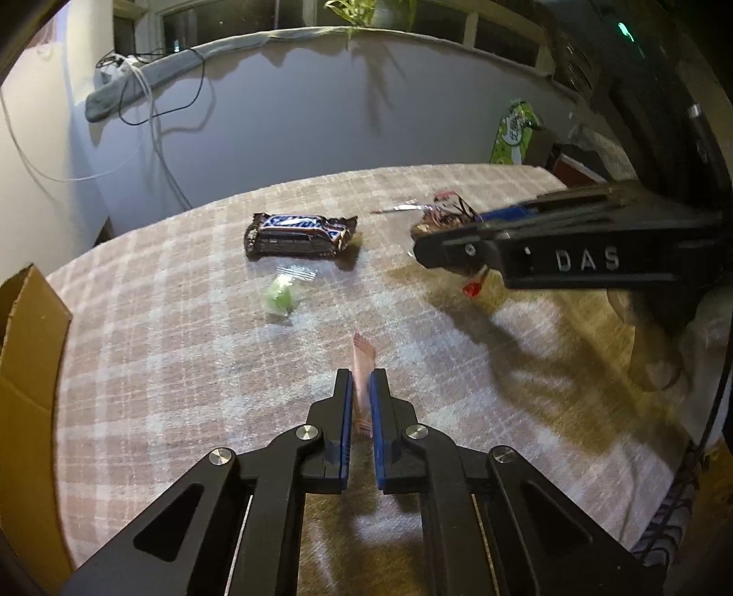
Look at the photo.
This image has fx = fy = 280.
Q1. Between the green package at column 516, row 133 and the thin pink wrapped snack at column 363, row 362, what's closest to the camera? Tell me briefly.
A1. The thin pink wrapped snack, I think.

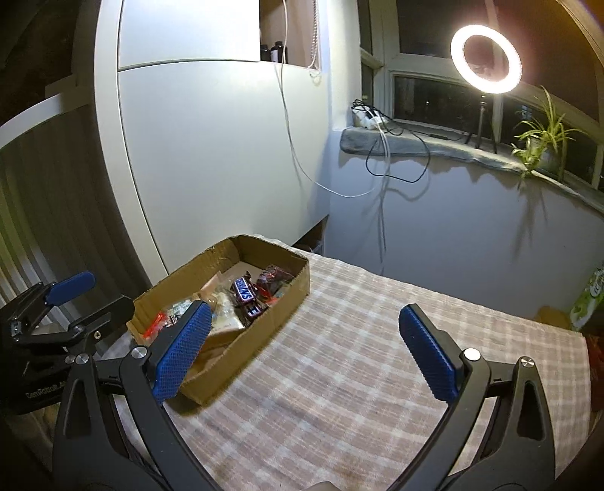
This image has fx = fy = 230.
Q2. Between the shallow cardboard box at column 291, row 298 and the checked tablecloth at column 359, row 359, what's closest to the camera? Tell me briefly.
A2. The checked tablecloth, I think.

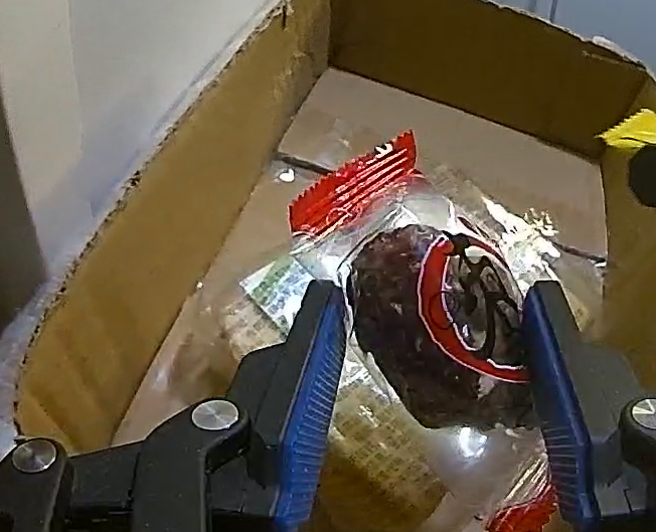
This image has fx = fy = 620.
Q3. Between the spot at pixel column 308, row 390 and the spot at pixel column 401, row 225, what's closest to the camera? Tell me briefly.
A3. The spot at pixel column 308, row 390, I think.

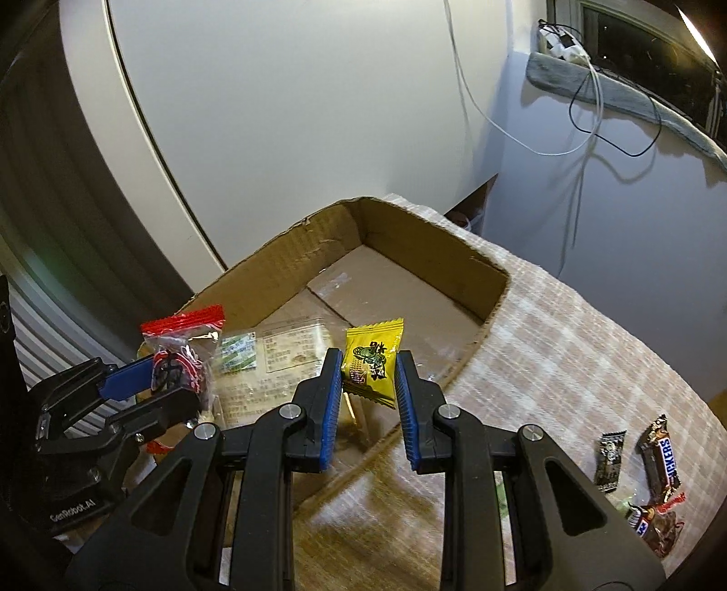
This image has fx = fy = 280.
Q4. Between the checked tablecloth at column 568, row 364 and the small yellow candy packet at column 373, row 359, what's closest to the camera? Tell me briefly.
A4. The small yellow candy packet, I think.

